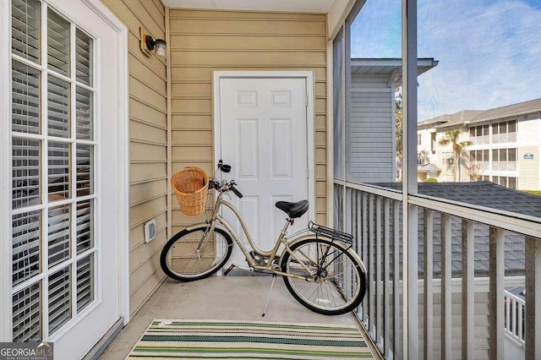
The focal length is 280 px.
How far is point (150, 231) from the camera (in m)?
2.422
